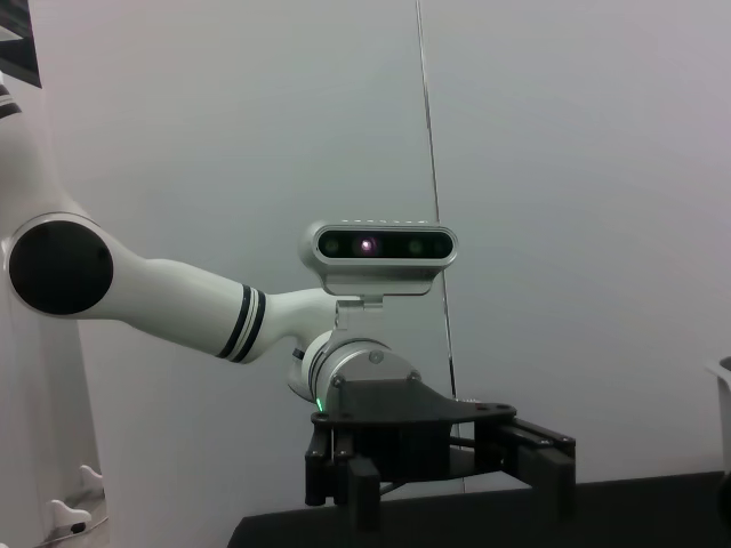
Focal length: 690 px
### I'd like to know the distance between the spot at pixel 153,174 and the spot at pixel 37,391.
a. 0.739m
b. 1.917m
c. 1.190m
d. 3.088m
b

### Range to the spot at pixel 153,174?
a. 1.363m
b. 0.774m
c. 2.401m
d. 4.230m
b

### Give the range difference of the spot at pixel 37,391 relative to the spot at pixel 119,441.
a. 0.292m
b. 0.516m
c. 0.910m
d. 1.607m
d

### What depth would a depth sensor at the camera report for the spot at pixel 141,183?
a. 0.774m
b. 0.472m
c. 0.176m
d. 0.288m
a

### Along the viewing direction, how far away is the spot at pixel 194,492?
a. 0.783m
b. 1.435m
a

### Find the distance between the spot at pixel 194,492 and the spot at pixel 50,417.
a. 1.918m
b. 0.909m
a

